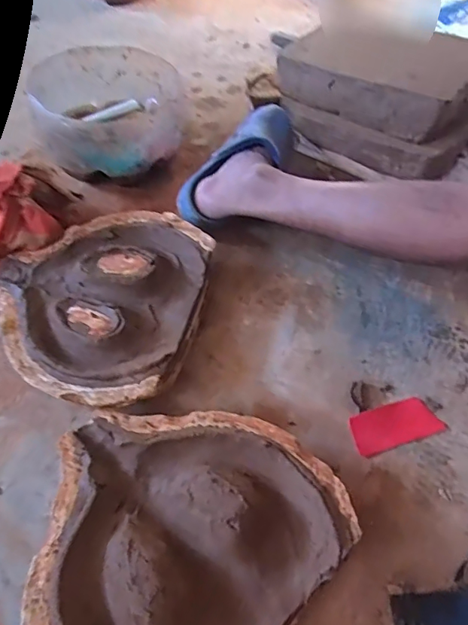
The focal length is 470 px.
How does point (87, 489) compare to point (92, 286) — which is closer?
point (87, 489)

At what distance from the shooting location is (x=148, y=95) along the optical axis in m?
0.84

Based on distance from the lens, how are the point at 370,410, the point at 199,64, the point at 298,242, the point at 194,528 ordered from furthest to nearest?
1. the point at 199,64
2. the point at 298,242
3. the point at 370,410
4. the point at 194,528

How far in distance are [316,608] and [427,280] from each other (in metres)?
0.46

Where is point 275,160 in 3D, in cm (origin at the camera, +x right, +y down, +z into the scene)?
(6.0, -22.1, 68.9)

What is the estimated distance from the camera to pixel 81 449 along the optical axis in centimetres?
45.7

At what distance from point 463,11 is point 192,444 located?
4.386 feet

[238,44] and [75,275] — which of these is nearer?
[75,275]

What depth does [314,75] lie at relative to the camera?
2.614ft

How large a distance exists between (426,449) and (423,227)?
249 mm

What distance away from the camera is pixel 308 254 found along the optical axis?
2.301 ft

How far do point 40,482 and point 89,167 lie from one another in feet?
1.51

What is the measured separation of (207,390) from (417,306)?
1.041 ft

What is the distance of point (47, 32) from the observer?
104.9cm

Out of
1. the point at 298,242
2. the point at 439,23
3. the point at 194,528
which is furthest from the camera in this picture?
the point at 439,23

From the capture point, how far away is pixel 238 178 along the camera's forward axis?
64.5cm

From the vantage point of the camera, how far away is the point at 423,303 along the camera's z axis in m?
0.66

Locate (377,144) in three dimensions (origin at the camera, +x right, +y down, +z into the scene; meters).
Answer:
(0.239, -0.280, 0.789)

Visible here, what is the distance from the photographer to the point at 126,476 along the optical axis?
1.494ft

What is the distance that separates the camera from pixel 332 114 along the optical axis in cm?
82.1

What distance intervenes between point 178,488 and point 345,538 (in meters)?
0.15

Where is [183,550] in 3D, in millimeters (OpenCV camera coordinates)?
(-44, 207, 412)

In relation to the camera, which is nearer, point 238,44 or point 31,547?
point 31,547
